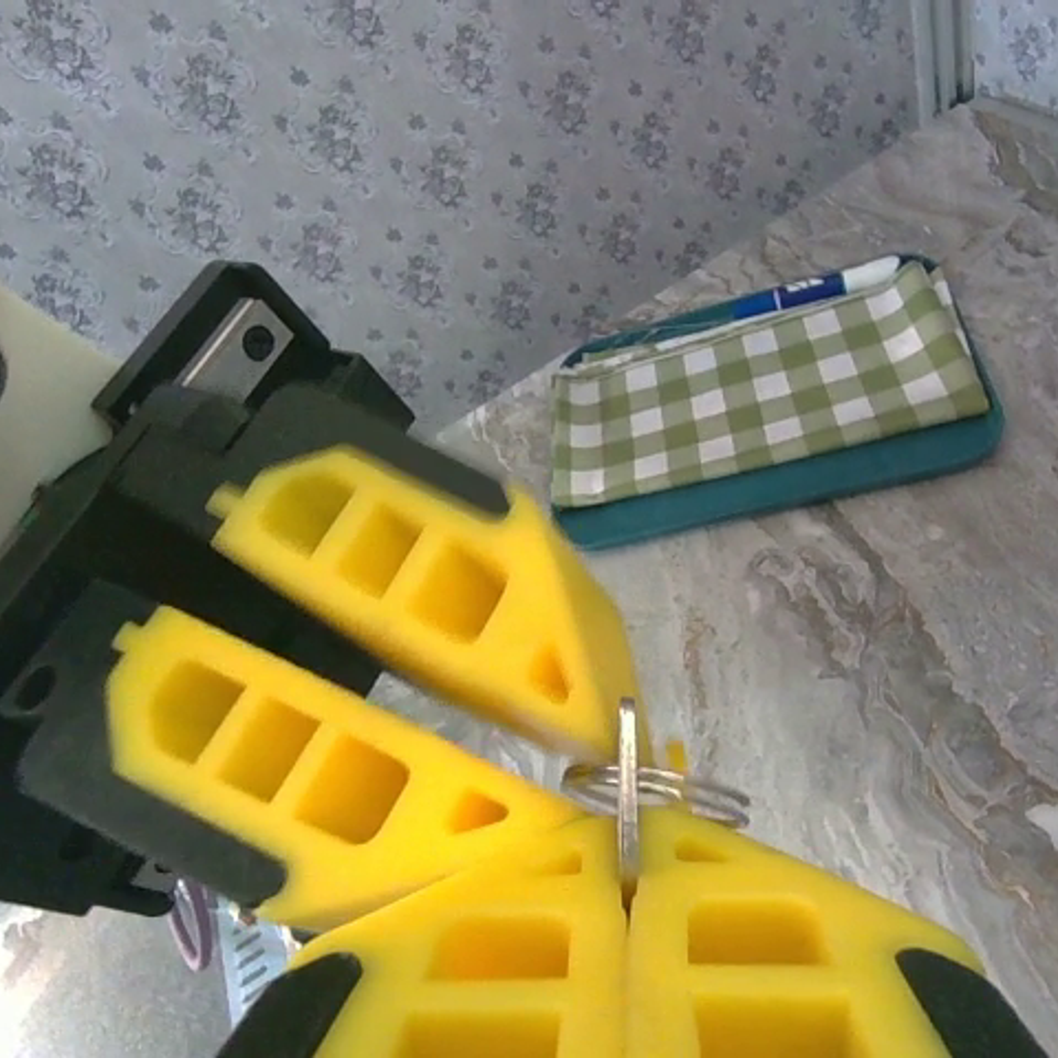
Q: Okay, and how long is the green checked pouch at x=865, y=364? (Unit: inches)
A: 11.8 inches
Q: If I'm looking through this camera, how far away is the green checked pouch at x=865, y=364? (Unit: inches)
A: 24.0 inches
